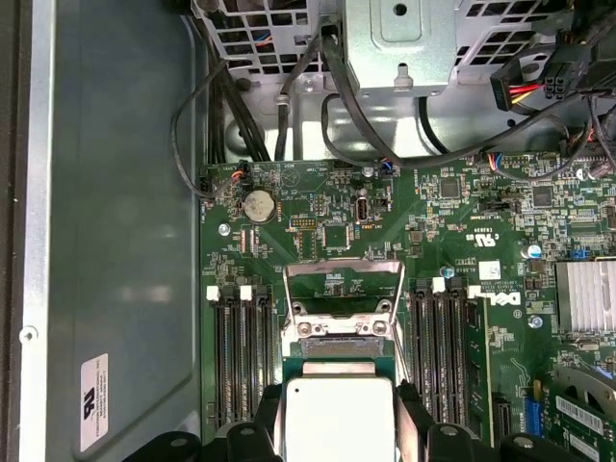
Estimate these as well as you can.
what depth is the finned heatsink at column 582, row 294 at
8.9 inches, roughly.
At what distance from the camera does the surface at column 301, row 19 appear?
Looks like 8.0 inches.
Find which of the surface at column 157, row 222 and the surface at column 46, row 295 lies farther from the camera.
The surface at column 157, row 222 is further.
